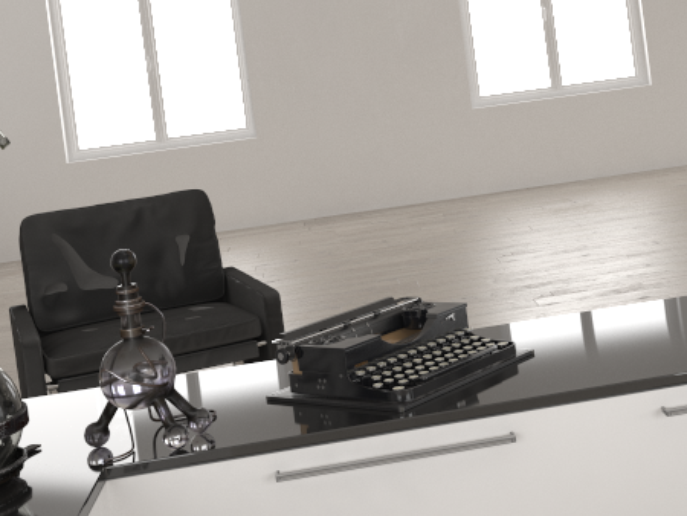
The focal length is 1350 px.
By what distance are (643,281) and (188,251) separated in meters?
2.79

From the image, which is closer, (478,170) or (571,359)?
(571,359)

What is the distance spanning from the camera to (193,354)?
5350mm

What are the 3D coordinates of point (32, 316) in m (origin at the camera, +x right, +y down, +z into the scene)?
(-1.27, 0.23, 5.88)

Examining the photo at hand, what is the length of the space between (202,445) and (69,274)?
151 inches

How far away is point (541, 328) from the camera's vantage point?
104 inches

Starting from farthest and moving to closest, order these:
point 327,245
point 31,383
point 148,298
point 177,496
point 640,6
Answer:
1. point 640,6
2. point 327,245
3. point 148,298
4. point 31,383
5. point 177,496

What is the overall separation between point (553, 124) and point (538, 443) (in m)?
10.9

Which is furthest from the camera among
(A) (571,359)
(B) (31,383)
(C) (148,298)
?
(C) (148,298)

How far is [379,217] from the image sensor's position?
12.3m

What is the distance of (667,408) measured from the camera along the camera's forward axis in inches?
85.7

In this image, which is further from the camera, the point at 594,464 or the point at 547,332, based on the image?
the point at 547,332

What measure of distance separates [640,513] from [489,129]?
1083cm

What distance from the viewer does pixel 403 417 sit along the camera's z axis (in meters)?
2.18

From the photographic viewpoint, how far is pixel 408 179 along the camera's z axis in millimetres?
12925

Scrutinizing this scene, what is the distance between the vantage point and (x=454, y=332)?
98.3 inches

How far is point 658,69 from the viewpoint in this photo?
1282 cm

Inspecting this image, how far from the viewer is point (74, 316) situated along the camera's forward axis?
5.90 meters

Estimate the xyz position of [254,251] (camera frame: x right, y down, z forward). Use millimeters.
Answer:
(-715, -68, 11235)

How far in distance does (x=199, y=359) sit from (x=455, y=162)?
25.7 feet

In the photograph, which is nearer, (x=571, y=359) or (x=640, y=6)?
(x=571, y=359)

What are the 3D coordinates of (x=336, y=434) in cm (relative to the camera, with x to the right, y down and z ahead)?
(-1, 27, 217)

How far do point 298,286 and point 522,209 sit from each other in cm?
290
